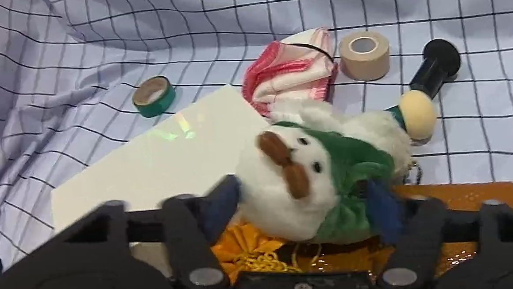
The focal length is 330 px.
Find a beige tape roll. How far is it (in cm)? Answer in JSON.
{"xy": [364, 56], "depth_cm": 29.5}
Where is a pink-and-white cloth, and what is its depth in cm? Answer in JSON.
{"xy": [292, 76], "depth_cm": 26.9}
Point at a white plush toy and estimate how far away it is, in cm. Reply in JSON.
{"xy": [297, 177], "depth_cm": 11.8}
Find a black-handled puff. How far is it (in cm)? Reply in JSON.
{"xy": [434, 71], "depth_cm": 27.0}
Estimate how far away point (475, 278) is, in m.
0.05
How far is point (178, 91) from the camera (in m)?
0.34
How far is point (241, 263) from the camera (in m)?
0.15
